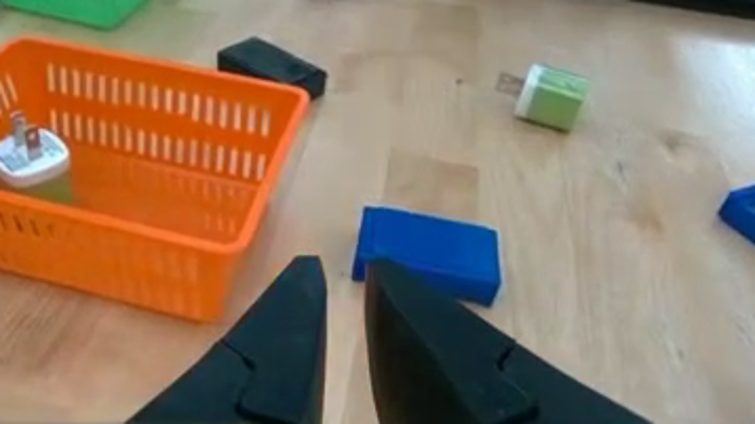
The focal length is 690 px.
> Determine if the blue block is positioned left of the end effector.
no
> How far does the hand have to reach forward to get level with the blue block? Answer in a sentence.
The remaining forward travel before the fingers are even with the blue block is 17 centimeters.
